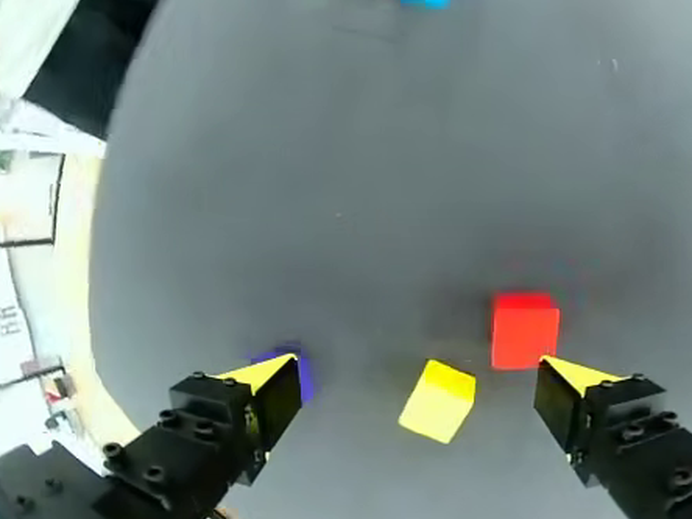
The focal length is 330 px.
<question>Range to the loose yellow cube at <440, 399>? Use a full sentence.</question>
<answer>The camera is separated from the loose yellow cube at <440, 399> by 14.8 cm.</answer>
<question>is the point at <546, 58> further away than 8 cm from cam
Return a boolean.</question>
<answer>true</answer>
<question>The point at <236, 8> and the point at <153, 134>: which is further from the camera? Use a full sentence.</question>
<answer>Of the point at <236, 8> and the point at <153, 134>, the more remote from the camera is the point at <153, 134>.</answer>
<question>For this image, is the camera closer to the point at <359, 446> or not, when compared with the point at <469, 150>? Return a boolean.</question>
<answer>false</answer>
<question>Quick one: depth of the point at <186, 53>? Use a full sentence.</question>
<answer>The distance between the lens and the point at <186, 53> is 23.7 cm.</answer>
